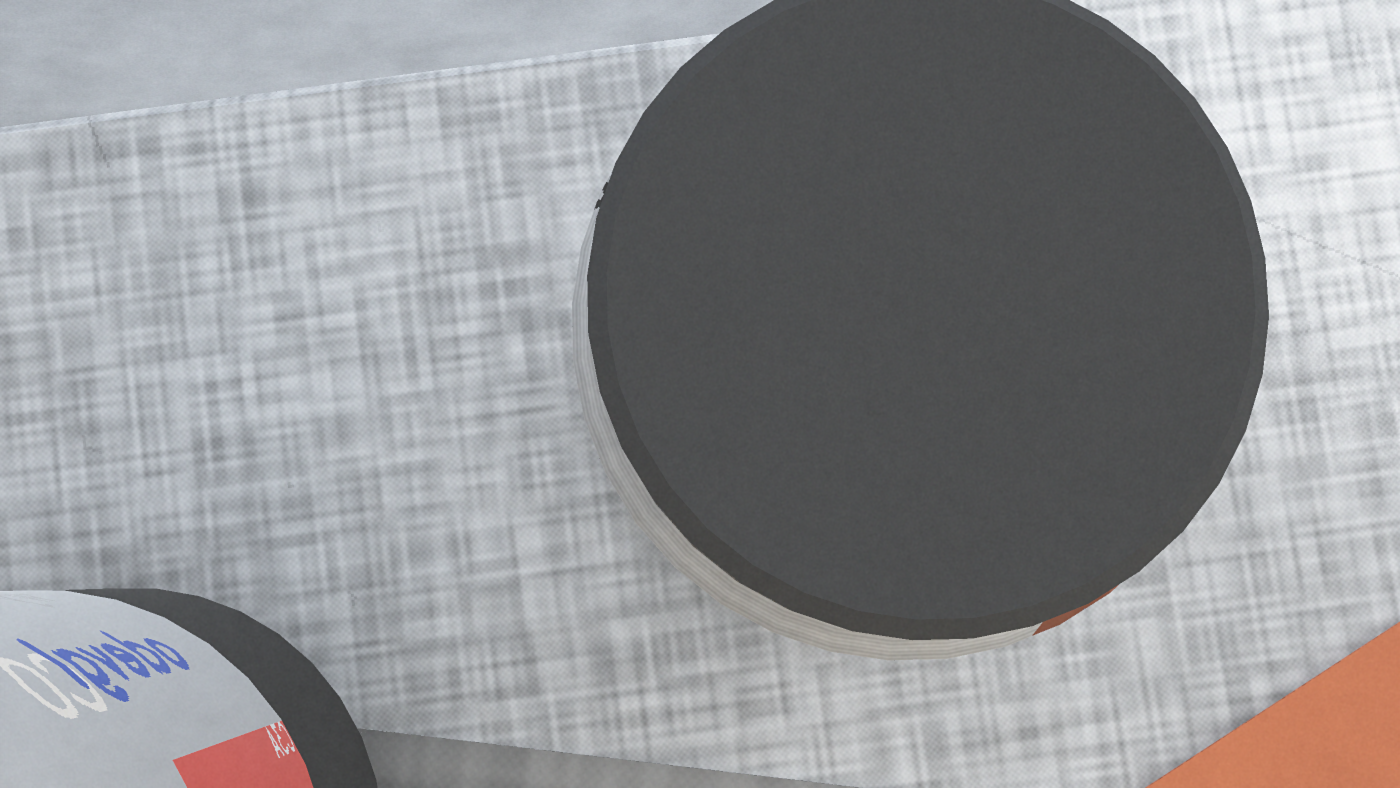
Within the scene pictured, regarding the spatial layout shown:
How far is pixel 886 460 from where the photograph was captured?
15.2 centimetres

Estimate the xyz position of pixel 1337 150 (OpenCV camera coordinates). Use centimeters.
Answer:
(11.4, -4.3, 28.6)

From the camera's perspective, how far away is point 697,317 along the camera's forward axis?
153mm

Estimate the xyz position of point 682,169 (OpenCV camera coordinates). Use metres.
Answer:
(-0.002, -0.022, 0.155)

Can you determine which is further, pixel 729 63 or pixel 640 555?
pixel 640 555

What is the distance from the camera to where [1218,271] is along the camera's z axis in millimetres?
154

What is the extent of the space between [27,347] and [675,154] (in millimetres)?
172

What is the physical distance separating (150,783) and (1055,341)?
0.108m

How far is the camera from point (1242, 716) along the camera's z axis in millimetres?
275

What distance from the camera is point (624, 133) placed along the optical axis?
0.286 metres

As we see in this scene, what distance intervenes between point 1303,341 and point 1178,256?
14.2 centimetres

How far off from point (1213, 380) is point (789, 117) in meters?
0.048

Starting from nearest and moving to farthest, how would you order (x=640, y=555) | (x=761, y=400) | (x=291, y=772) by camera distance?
(x=761, y=400) < (x=291, y=772) < (x=640, y=555)

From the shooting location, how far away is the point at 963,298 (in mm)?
153

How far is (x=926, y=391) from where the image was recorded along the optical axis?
0.152m

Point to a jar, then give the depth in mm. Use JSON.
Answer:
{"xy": [919, 319], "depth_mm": 153}

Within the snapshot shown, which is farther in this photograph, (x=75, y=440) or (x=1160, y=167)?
(x=75, y=440)

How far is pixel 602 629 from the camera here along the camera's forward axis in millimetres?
277
